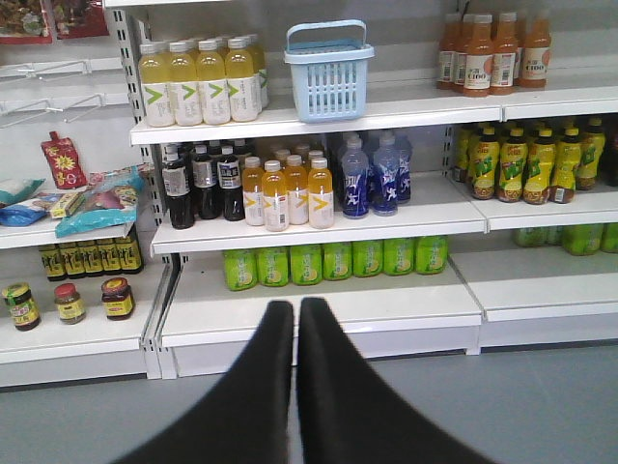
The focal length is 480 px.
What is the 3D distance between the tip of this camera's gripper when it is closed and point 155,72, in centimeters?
107.3

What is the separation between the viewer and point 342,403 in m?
0.072

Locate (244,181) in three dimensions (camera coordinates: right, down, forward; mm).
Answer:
(-140, -84, 1259)

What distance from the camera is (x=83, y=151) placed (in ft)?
4.856

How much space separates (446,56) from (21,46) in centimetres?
116.3

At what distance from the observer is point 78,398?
131.6cm

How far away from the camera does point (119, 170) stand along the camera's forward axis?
149.1 cm

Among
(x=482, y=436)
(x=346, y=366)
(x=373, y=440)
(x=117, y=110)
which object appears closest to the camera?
(x=373, y=440)

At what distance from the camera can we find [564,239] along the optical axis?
1.577 m

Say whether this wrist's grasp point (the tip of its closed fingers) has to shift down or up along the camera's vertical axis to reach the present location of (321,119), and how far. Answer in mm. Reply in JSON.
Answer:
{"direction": "up", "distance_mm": 247}

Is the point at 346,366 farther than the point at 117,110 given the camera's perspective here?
No

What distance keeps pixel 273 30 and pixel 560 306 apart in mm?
1118

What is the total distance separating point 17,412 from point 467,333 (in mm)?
1249

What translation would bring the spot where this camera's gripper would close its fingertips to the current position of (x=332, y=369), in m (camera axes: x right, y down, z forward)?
(0.006, -0.003, -0.037)

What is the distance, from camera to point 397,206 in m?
1.372

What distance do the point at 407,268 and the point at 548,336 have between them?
0.433 m

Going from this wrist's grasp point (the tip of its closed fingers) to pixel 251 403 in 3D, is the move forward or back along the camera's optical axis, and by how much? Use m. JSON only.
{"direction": "back", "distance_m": 0.048}

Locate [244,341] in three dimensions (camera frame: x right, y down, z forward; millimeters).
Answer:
(-146, 356, 1319)

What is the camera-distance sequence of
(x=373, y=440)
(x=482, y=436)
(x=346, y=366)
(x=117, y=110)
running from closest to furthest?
(x=373, y=440), (x=346, y=366), (x=482, y=436), (x=117, y=110)

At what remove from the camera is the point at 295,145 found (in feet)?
4.374

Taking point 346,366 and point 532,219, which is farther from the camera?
point 532,219

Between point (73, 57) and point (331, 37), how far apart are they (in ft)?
2.407

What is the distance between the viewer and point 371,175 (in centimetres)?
130.7

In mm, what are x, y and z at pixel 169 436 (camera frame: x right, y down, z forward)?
(-17, 29, 62)

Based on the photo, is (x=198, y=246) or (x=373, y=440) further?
(x=198, y=246)

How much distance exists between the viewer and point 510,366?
133.7 centimetres

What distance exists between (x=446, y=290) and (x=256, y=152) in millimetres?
691
